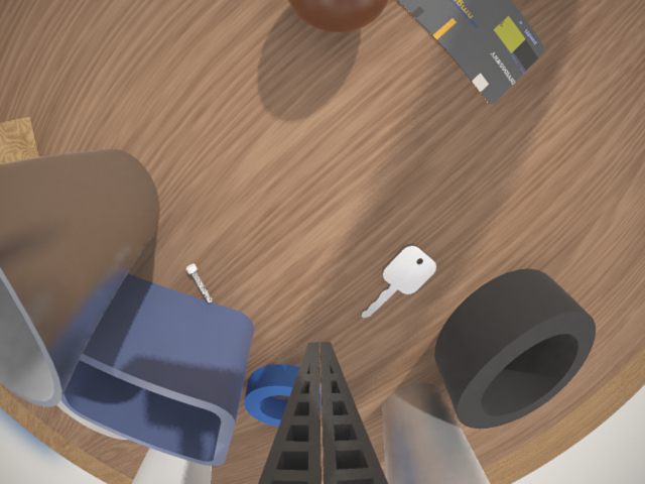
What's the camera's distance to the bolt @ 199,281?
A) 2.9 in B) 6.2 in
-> B) 6.2 in
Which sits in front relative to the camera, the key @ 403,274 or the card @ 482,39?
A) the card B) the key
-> A) the card
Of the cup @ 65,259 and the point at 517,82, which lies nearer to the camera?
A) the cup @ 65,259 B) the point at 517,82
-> A) the cup @ 65,259
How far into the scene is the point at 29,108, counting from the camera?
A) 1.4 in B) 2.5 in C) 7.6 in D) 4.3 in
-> D) 4.3 in
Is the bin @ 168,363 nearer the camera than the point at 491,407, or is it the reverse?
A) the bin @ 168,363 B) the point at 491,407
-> A) the bin @ 168,363
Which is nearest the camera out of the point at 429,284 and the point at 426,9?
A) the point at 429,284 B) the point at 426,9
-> B) the point at 426,9
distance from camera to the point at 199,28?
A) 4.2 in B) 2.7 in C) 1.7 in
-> A) 4.2 in
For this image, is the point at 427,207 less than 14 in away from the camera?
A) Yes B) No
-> A) Yes
